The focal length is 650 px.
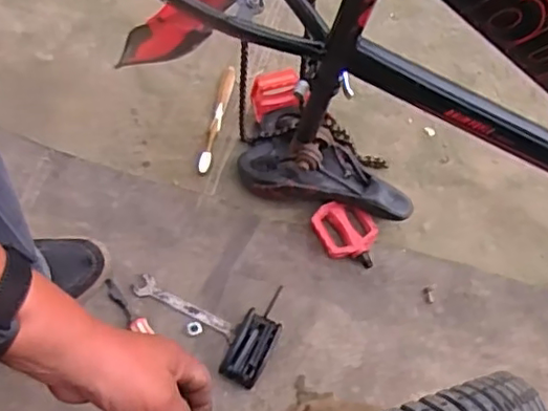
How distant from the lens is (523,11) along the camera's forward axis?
18.92 inches

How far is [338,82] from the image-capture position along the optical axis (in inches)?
26.21

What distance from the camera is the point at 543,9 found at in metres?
0.47

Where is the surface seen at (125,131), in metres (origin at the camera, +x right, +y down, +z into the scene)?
(-0.208, -0.103, 0.895)

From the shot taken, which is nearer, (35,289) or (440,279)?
(35,289)

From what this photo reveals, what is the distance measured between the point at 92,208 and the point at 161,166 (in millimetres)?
108

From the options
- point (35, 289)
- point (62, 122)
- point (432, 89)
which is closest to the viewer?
point (35, 289)

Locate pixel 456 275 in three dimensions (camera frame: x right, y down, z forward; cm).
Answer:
(23.5, 9.0, 84.2)

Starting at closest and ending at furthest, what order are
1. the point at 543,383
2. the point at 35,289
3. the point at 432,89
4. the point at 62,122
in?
the point at 35,289
the point at 432,89
the point at 543,383
the point at 62,122

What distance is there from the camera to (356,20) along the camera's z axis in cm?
56.3

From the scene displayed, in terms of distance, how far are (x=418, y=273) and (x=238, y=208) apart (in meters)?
0.25

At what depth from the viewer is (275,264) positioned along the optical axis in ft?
2.75

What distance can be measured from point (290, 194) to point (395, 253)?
15.6 centimetres

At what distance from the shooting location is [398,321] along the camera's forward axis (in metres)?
0.81

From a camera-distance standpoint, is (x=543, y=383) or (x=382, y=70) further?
(x=543, y=383)

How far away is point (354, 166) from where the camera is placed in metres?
0.85

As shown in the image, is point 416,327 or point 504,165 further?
point 504,165

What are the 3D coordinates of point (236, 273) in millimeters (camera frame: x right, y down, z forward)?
(-49, 87, 829)

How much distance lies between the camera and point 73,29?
37.13 inches

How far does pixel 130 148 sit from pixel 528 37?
0.55 m

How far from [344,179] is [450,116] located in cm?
23.9

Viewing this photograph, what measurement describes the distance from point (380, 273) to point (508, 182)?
0.742 feet

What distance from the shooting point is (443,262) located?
84.6cm
